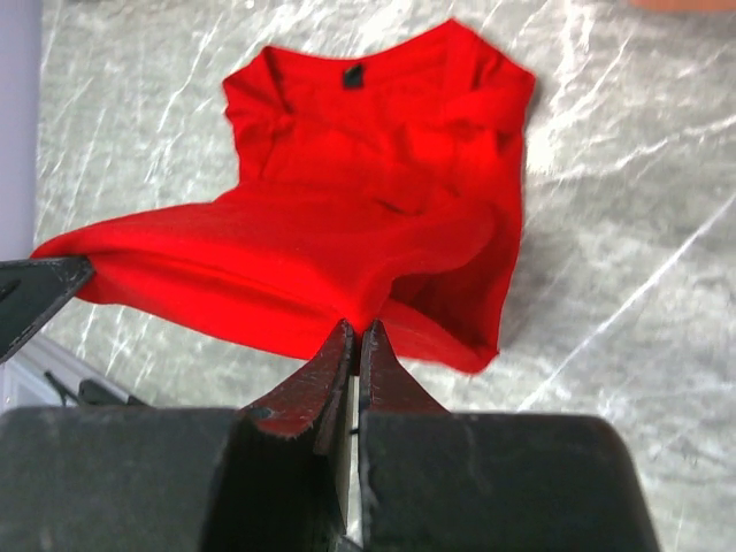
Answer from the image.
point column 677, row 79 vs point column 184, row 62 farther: point column 184, row 62
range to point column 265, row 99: 37.4 centimetres
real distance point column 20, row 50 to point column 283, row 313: 63.1 centimetres
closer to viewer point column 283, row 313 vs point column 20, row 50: point column 283, row 313
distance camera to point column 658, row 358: 27.5 centimetres
